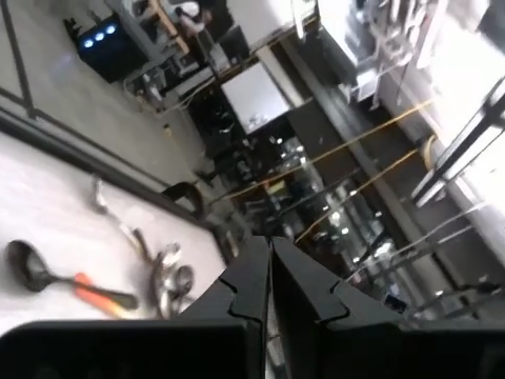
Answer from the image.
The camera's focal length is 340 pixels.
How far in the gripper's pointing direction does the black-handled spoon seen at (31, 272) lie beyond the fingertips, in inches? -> 4.8 inches
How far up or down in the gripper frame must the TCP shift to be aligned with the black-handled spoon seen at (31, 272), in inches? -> down by 3.4 inches
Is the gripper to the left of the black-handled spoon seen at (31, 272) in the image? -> no
